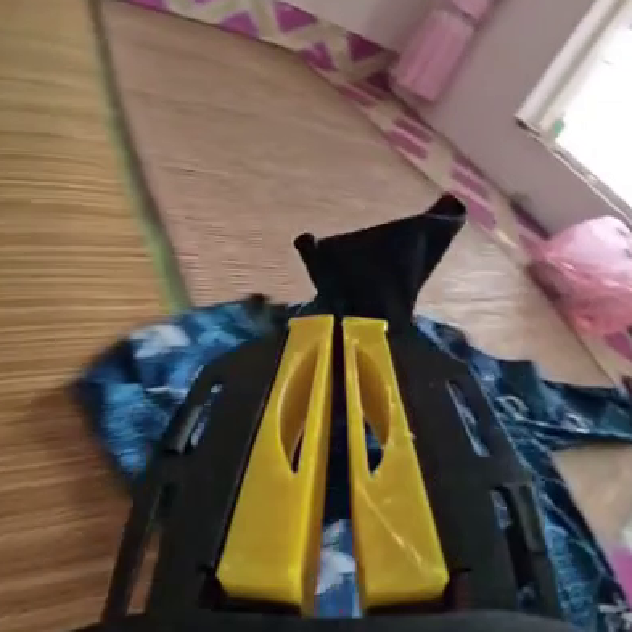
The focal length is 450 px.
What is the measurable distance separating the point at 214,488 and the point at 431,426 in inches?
1.71

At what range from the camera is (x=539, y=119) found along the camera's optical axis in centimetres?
165.0

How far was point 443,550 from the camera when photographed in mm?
65

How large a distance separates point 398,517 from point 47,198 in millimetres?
542

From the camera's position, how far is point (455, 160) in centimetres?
170.6

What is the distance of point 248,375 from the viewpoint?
10.1cm

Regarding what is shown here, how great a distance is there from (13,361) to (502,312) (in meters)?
0.812

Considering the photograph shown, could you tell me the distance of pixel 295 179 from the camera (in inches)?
33.10

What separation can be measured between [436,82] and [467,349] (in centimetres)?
165.2

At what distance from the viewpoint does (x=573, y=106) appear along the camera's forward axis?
159.7cm

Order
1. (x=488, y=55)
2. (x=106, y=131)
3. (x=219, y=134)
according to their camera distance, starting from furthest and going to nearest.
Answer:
(x=488, y=55) > (x=219, y=134) > (x=106, y=131)

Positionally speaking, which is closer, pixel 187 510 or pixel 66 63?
pixel 187 510

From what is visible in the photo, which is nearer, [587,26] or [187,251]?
[187,251]

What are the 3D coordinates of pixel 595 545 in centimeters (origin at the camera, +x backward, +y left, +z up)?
(-47.9, -36.4, -30.4)

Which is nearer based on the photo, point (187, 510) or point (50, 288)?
point (187, 510)

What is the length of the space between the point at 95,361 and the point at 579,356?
94.8 cm

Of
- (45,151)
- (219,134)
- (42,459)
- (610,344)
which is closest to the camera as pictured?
(42,459)

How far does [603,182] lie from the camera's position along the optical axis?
1505mm

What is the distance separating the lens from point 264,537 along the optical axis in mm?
68

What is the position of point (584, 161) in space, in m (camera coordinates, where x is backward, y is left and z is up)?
(-1.594, -1.094, 0.638)

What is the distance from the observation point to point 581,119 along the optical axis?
1584 mm

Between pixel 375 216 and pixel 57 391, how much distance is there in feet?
2.305

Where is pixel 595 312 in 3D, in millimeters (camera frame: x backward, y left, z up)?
(-1012, -706, 9)
